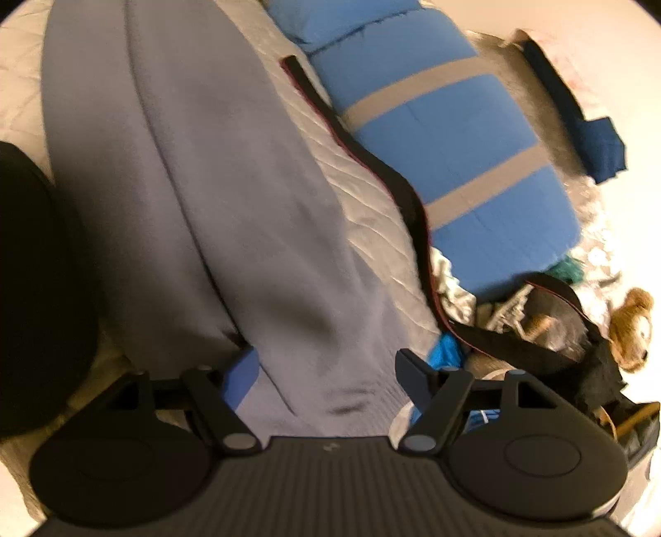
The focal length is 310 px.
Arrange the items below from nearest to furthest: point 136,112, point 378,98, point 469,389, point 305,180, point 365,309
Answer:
point 469,389
point 136,112
point 365,309
point 305,180
point 378,98

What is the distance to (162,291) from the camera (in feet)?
0.437

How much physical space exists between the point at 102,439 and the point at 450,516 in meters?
0.069

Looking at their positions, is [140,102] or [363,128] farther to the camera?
[363,128]

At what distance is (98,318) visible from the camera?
112 mm

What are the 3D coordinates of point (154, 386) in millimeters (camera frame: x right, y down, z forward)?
(-53, 33, 79)

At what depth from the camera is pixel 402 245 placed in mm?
434

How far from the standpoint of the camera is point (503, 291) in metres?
0.489

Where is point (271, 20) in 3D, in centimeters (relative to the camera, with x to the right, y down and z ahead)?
(-12.4, -56.3, 48.1)

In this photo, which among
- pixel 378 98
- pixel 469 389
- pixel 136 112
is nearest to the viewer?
pixel 469 389

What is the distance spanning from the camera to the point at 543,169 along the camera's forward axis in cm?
44.6

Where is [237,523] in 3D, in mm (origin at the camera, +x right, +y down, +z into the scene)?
(-14, 37, 34)

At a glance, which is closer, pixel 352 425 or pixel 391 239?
pixel 352 425

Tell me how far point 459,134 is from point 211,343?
509 millimetres

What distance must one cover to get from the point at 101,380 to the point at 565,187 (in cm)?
79.3

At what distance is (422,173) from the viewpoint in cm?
48.3

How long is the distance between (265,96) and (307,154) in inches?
3.03

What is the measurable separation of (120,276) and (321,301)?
12.9 cm

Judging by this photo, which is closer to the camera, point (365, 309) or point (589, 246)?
point (365, 309)

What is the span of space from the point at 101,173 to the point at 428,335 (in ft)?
1.381

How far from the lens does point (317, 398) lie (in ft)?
0.579

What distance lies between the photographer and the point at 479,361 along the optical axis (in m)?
0.409

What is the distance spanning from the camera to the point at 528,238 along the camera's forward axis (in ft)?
1.519
